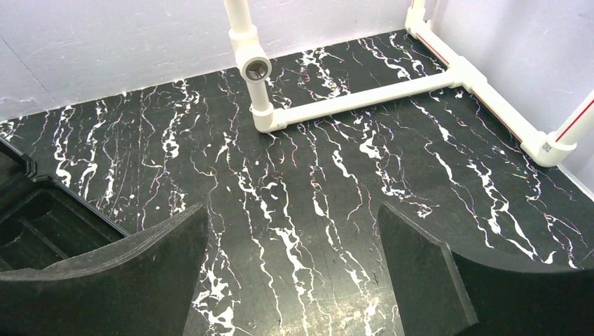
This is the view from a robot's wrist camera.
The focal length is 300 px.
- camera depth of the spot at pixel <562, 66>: 43 centimetres
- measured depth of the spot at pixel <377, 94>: 51 centimetres
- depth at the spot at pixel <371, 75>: 58 centimetres
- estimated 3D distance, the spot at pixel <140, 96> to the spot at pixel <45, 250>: 32 centimetres
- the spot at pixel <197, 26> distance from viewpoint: 54 centimetres
